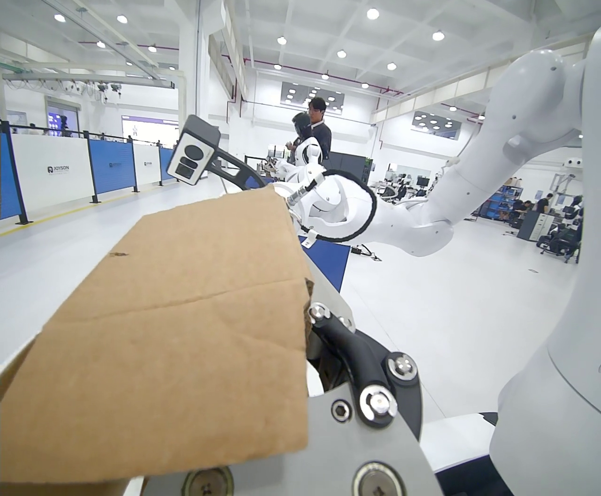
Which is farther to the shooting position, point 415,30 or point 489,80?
point 489,80

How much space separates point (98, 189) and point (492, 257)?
6.71m

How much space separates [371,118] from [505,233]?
501.0 cm

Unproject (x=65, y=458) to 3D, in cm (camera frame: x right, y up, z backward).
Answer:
(-4.7, -4.2, -4.0)

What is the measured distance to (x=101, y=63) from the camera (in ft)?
15.85

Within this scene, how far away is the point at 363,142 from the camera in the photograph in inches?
276.25

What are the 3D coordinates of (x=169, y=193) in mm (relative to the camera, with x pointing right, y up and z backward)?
(-2616, 1281, -4711)

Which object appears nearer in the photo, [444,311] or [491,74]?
[444,311]

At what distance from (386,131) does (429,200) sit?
7.77 m

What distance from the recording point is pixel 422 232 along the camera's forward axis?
0.42 metres

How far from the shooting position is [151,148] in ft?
15.31

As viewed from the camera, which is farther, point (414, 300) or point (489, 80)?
point (489, 80)

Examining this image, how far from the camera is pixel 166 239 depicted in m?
0.09

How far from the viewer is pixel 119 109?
560.5 centimetres

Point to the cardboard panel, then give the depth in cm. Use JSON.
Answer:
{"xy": [179, 305], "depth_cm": 6.2}

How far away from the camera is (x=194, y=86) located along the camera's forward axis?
532.0cm

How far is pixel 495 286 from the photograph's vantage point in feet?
8.77

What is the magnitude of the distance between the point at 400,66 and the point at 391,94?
32.63 inches
